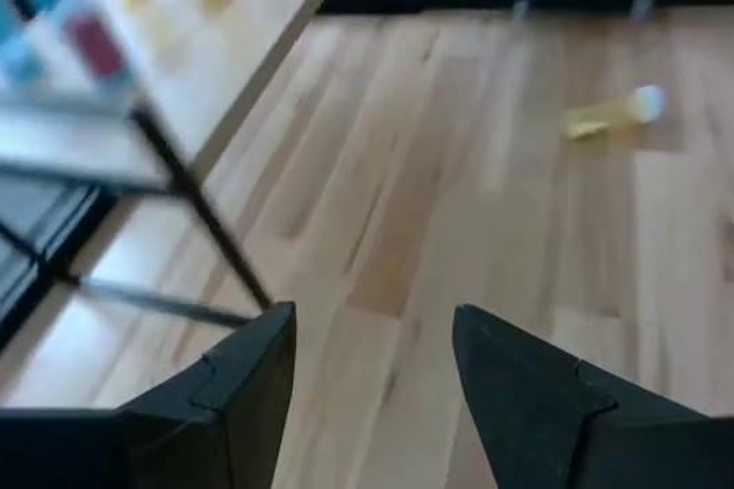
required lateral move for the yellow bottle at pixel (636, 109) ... right
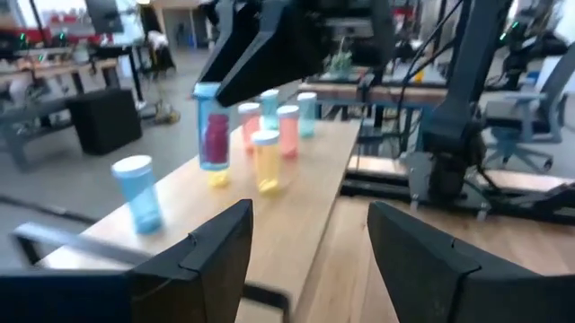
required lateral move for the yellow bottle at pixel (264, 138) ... left
